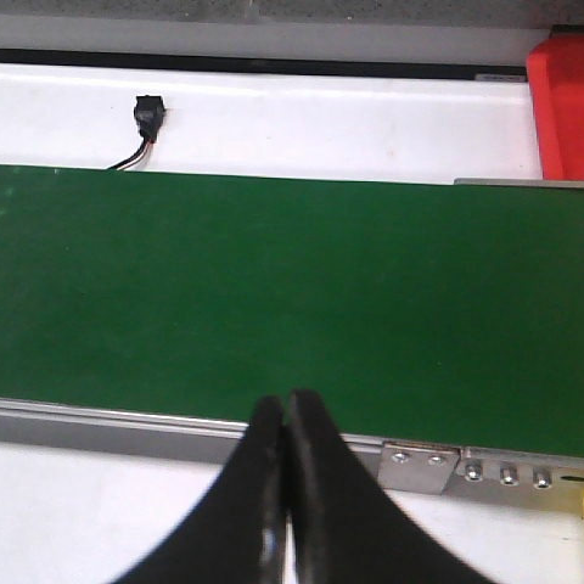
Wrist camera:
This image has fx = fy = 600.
Q: Looking at this frame, how far are the fingertips from the red tray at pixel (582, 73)?
A: Approximately 0.450 m.
